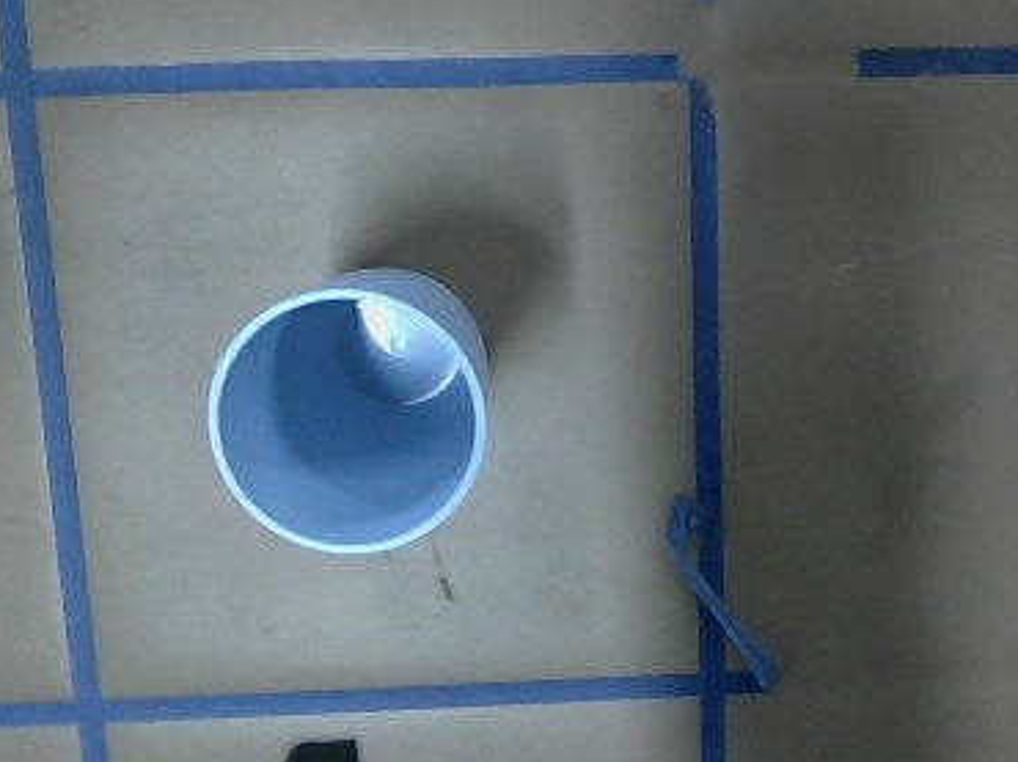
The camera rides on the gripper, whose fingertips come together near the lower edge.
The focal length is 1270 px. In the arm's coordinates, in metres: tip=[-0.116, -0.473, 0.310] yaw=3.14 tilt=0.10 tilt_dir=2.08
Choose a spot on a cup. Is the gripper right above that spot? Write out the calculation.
Cup: pixel (350, 397)
Where the gripper would land: (653, 287)
Gap right in the picture ≈ -0.111 m
Gap up in the picture ≈ -0.037 m
Picture right, in the arm's axes = (cos(yaw), sin(yaw)) = (cos(3.14), sin(3.14)) = (-1.000, 0.002)
Picture up, in the arm's axes = (-sin(yaw), cos(yaw)) = (-0.002, -1.000)
Move = gap right · picture right + gap up · picture up = -0.111 · (-1.000, 0.002) + (-0.037) · (-0.002, -1.000) = (0.111, 0.037) m
New position = tip + move = (-0.116, -0.473) + (0.111, 0.037) = (-0.005, -0.436) m
Distance to move = √(0.111² + 0.037²) = 0.117 m
Lined up (within 0.02 m)? 0.117 ≥ 0.02, so no
